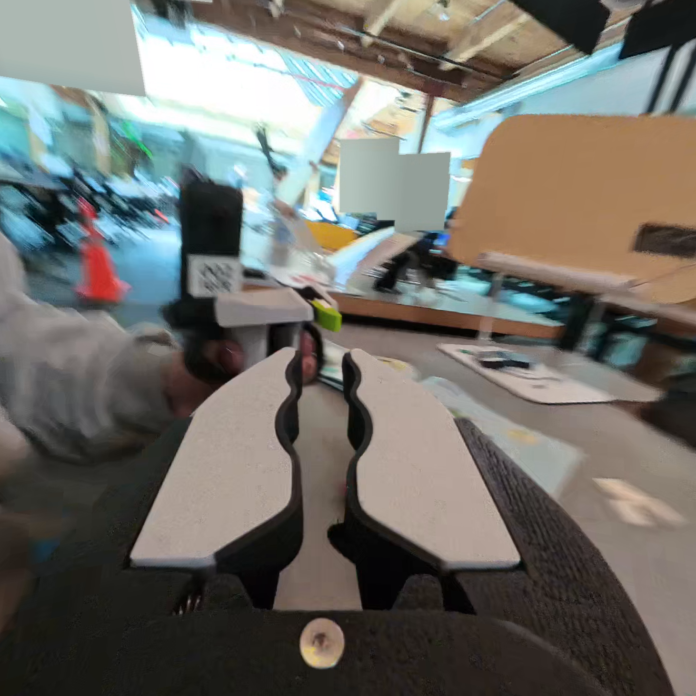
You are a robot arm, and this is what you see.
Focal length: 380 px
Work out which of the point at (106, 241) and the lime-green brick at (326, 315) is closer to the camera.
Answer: The lime-green brick at (326, 315).
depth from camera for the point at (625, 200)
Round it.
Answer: 55cm.
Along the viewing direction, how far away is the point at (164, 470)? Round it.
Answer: 8cm.
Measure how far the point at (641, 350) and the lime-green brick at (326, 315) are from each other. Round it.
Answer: 316cm.
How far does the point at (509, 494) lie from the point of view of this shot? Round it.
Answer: 8cm.
